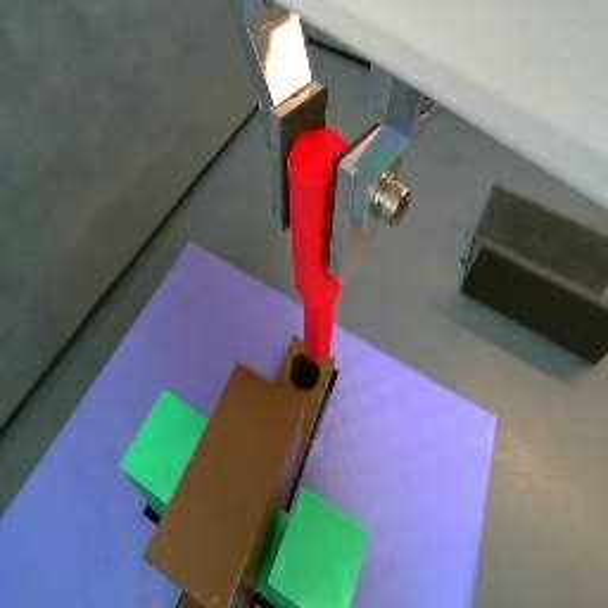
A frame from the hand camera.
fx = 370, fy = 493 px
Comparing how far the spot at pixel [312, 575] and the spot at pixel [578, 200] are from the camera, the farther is the spot at pixel [578, 200].
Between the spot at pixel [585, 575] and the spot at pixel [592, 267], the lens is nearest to the spot at pixel [585, 575].
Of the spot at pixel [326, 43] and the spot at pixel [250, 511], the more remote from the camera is the spot at pixel [326, 43].
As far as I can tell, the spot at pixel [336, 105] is 46.6 cm from the camera.
